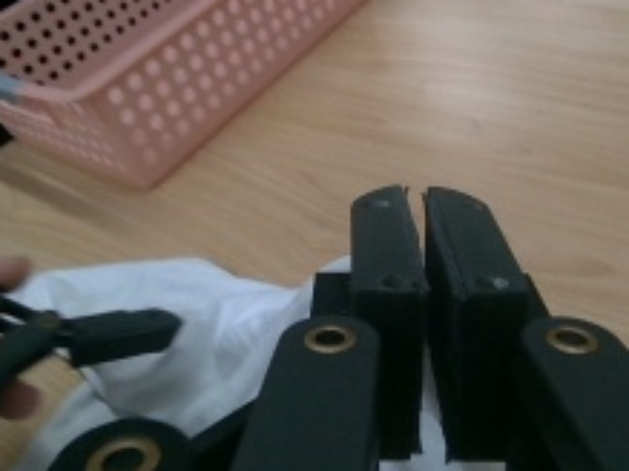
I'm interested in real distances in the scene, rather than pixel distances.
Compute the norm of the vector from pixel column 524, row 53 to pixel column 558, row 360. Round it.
As the crow flies, pixel column 524, row 53 to pixel column 558, row 360 is 37 cm.
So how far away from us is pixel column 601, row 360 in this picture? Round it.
In this image, the depth of pixel column 601, row 360 is roughly 7 cm.
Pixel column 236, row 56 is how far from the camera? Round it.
Seen from the camera, pixel column 236, row 56 lies at a depth of 43 cm.
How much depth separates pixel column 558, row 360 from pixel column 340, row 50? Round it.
Behind pixel column 558, row 360, at a greater camera distance, sits pixel column 340, row 50, by 41 cm.
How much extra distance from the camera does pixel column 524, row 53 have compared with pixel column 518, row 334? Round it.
Along the viewing axis, pixel column 524, row 53 lies beyond pixel column 518, row 334 by 32 cm.
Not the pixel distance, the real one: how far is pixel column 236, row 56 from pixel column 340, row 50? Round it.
The distance from pixel column 236, row 56 to pixel column 340, row 50 is 9 cm.
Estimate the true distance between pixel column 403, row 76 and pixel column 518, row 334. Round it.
Pixel column 518, row 334 lies at a distance from pixel column 403, row 76 of about 37 cm.
